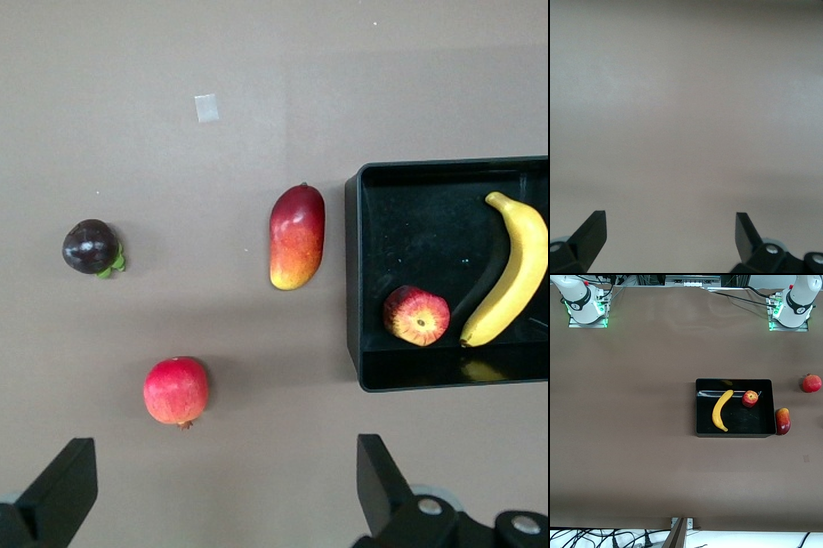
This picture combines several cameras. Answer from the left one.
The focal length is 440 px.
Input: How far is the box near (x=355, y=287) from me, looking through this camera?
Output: 0.480 meters
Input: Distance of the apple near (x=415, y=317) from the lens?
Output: 0.507 meters
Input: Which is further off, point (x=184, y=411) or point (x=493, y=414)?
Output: Point (x=493, y=414)
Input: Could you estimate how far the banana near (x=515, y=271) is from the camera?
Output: 0.542 meters
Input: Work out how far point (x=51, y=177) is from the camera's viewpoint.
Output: 0.514 meters
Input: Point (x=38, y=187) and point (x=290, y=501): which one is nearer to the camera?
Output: Point (x=38, y=187)
